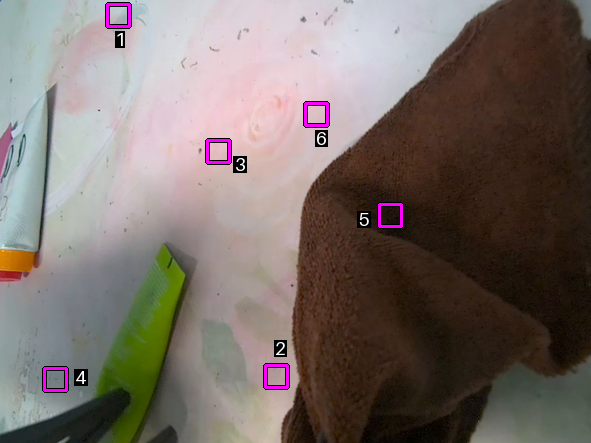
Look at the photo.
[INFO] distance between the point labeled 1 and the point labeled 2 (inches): 12.2
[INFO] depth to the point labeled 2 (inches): 6.4
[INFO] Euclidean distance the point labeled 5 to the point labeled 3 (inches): 5.3
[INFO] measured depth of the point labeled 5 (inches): 4.4
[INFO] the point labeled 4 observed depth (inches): 12.5
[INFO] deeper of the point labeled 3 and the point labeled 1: point labeled 1
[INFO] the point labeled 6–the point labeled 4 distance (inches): 13.3
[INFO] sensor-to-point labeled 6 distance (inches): 6.5
